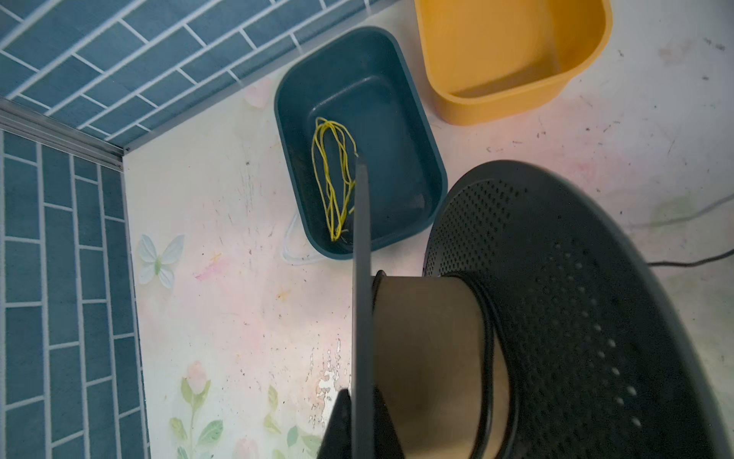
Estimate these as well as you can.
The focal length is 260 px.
(1) Estimate how far from the lens the teal bin seen at column 381, row 100 is.
Solution: Approx. 350 millimetres
(2) From the camera's point of view, which is nearer: the spool seen at column 556, row 297 or the spot at column 252, row 63?
Solution: The spool seen at column 556, row 297
(3) How far does the spot at column 230, row 239 lie from the point of view of this shot?
Solution: Approx. 408 millimetres
